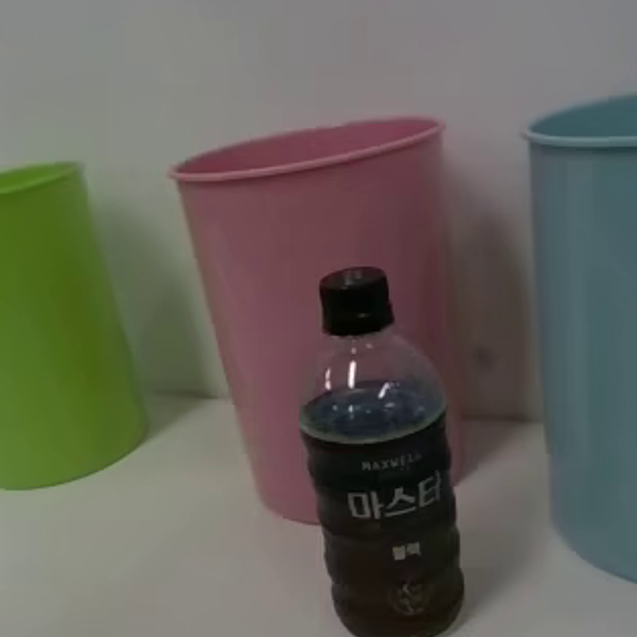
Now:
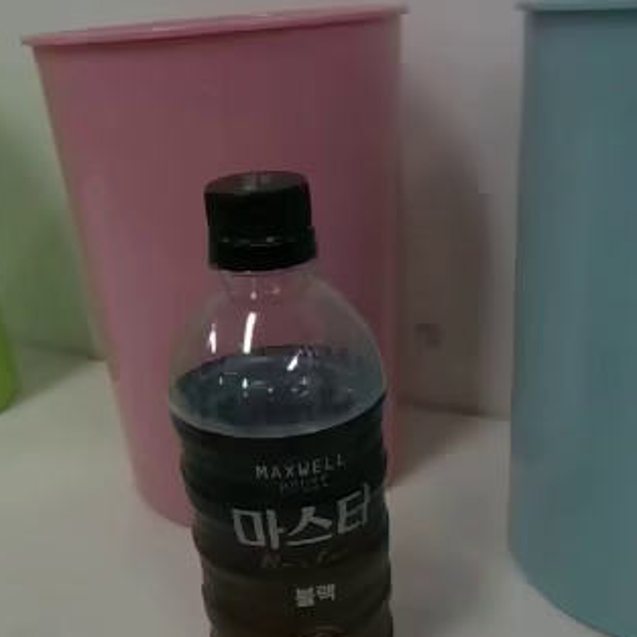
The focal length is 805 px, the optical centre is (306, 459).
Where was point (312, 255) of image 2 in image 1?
[391, 321]
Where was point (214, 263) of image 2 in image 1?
[327, 330]
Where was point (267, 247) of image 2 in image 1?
[361, 319]
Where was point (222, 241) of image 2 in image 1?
[332, 317]
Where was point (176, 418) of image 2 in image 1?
[304, 434]
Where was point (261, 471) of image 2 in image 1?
[366, 465]
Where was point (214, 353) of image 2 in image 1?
[329, 389]
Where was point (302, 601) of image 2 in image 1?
[397, 556]
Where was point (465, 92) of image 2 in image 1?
[496, 172]
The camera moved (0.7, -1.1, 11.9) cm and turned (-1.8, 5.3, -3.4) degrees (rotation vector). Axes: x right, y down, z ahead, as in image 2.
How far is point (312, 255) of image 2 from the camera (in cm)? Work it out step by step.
Same point in image 1: (391, 321)
Lens distortion: small
With the camera's turn undone = (391, 321) rotated by (1.8, -5.3, 3.4) degrees = (325, 299)
Shift in y = 299 - 255 = 44 px
Pixels from centre = 299 - 459 = -160 px
Depth = (focal length * move down - pixels from centre * move ahead) / shift = (805 * (-1.1) - (-160) * 11.9) / 44 = (-885.5 - (-1904)) / 44 = 1018.5 / 44 = 23.1 cm
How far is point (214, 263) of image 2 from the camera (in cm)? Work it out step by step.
Same point in image 1: (327, 330)
Lens distortion: small
With the camera's turn undone = (327, 330) rotated by (1.8, -5.3, 3.4) degrees = (261, 303)
Shift in x = 261 - 214 = 47 px
Pixels from centre = 261 - 306 = -45 px
Depth = (focal length * move right - pixels from centre * move ahead) / shift = (805 * 0.7 - (-45) * 11.9) / 47 = (563.5 - (-535.5)) / 47 = 1099 / 47 = 23.4 cm
